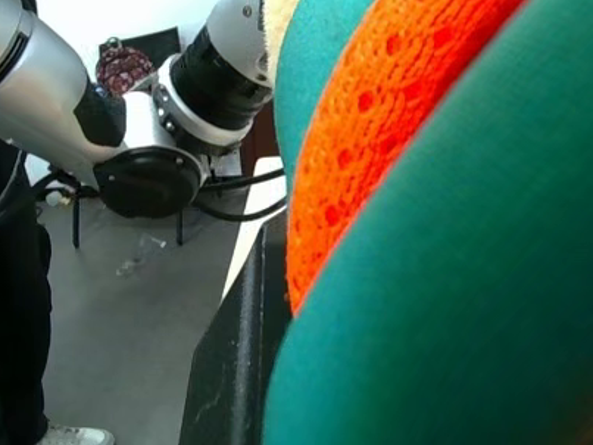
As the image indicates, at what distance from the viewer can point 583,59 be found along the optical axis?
4.7 centimetres

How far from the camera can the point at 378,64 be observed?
5.8 cm

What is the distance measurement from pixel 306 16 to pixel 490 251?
1.65 inches

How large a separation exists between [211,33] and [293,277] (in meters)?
0.268

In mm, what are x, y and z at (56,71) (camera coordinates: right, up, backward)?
(-130, 82, -306)

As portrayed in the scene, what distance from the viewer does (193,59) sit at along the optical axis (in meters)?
0.325

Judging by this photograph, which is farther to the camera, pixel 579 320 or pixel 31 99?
pixel 31 99

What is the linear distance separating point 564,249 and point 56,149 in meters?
0.324

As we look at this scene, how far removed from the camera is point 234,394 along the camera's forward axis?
0.065 m

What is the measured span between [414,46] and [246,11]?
9.86 inches

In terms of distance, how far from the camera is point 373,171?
0.061 metres

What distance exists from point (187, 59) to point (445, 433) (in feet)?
1.017

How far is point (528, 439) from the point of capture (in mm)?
55

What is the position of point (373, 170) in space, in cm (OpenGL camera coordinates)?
(0.8, 0.6, -6.1)

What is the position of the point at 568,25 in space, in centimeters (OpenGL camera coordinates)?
(2.3, 1.7, -4.8)

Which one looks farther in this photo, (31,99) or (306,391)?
(31,99)

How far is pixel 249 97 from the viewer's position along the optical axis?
1.087 feet

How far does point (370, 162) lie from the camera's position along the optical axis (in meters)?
0.061

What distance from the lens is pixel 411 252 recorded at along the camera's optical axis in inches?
2.07

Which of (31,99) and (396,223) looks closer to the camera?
(396,223)
